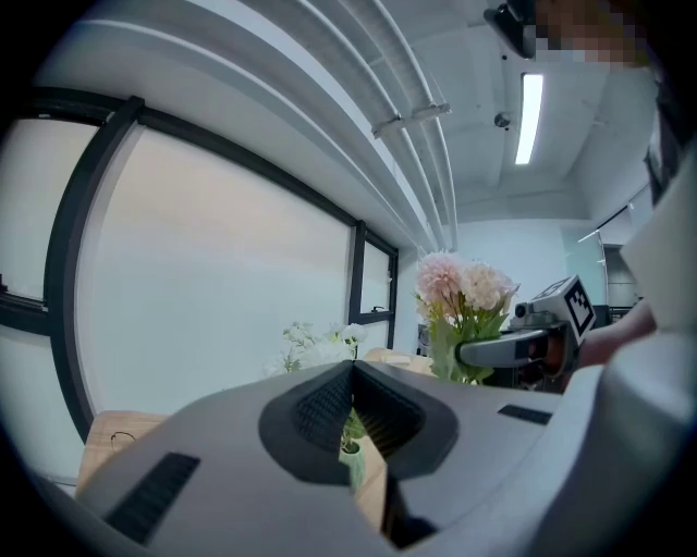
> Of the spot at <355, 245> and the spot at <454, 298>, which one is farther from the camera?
spot at <355, 245>
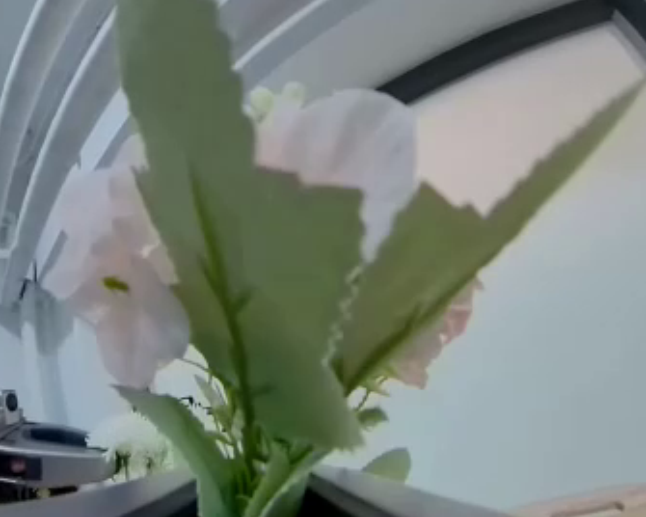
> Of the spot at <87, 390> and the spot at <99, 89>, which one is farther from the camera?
spot at <87, 390>
